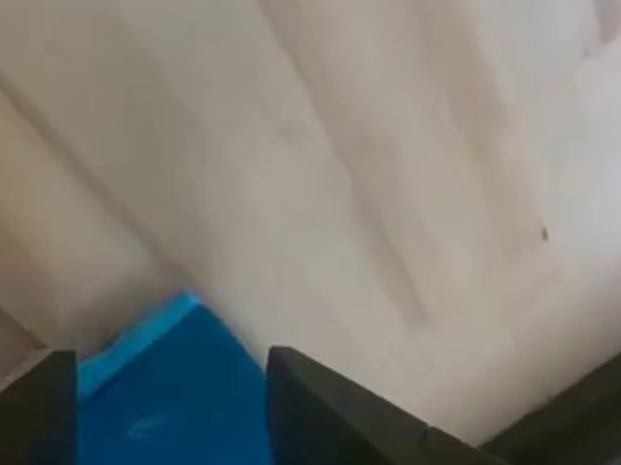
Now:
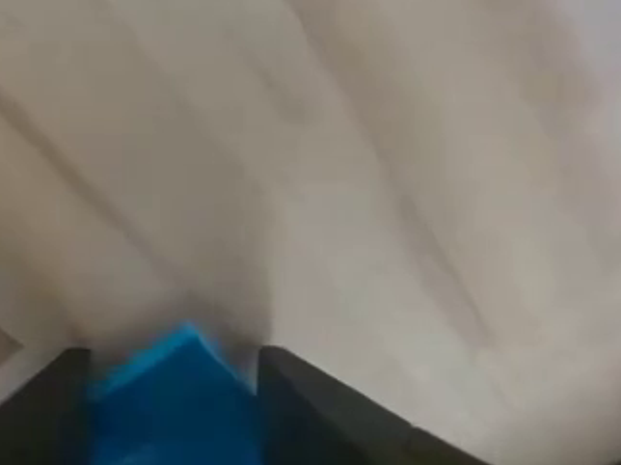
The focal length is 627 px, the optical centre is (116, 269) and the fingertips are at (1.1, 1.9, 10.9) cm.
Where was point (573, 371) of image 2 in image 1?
[486, 341]
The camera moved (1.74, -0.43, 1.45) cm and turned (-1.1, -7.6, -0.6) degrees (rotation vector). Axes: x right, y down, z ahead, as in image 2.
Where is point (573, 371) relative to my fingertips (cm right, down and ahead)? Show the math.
Match in image 1: (486, 341)
Lens distortion: small
Without the rotation = (486, 341) rotated by (1.1, 7.6, 0.6) degrees = (607, 340)
Shift in x = 607 - 573 = 34 px
Pixels from centre = 607 - 116 = 491 px
Depth = (focal length * move right - pixels from centre * move ahead) / shift = (627 * 1.74 - 491 * 1.45) / 34 = (1090.98 - 711.95) / 34 = 379.03 / 34 = 11.1 cm
Right of the camera = (x - centre x) * depth / focal length = (573 - 116) * 11.1 / 627 = 8.1 cm
Down from the camera = (y - centre y) * depth / focal length = (371 - 269) * 11.1 / 627 = 1.8 cm
From the fingertips = (right, down, depth) - fingertips = (8.1, 1.8, 11.1) - (1.1, 1.9, 10.9) = (7.0, -0.1, 0.2) cm
Would the fingertips close on that exact spot? no
